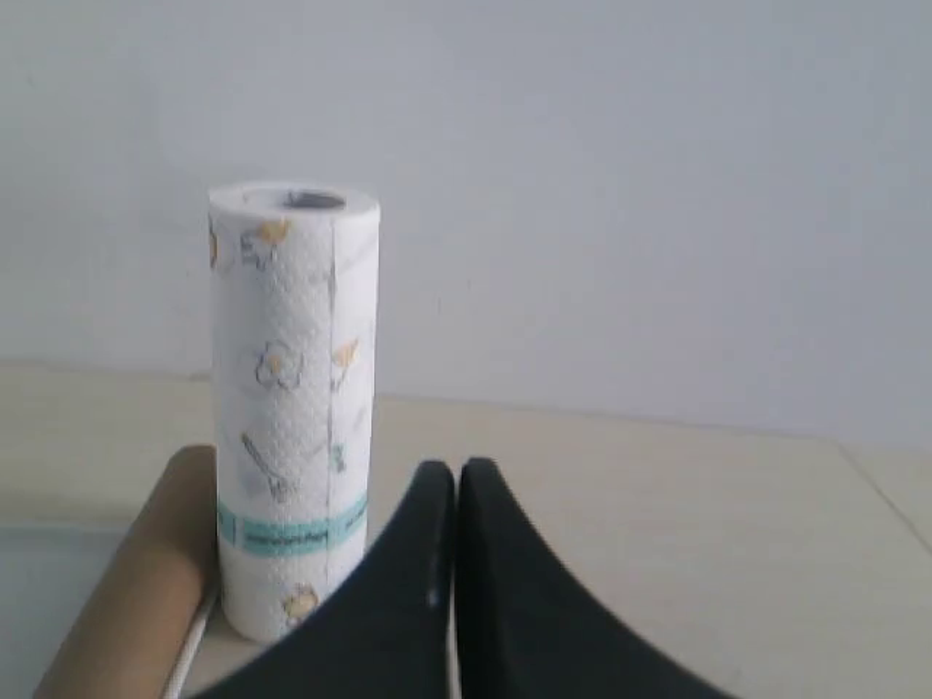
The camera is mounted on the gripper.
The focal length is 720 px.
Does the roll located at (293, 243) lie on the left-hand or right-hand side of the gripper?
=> Left
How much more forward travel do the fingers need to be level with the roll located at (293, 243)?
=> 19.8 cm
